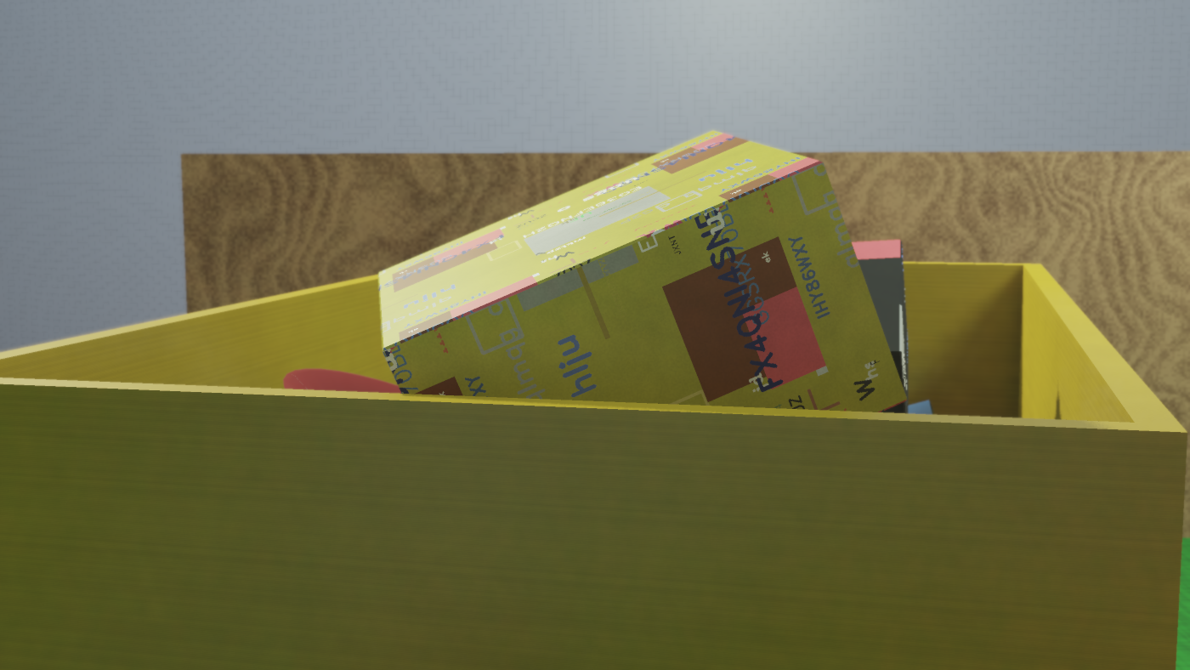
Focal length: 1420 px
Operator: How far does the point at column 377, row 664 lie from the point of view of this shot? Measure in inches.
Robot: 16.9 inches
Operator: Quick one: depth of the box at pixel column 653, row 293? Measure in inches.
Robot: 17.7 inches
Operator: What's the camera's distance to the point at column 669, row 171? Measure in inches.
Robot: 21.1 inches
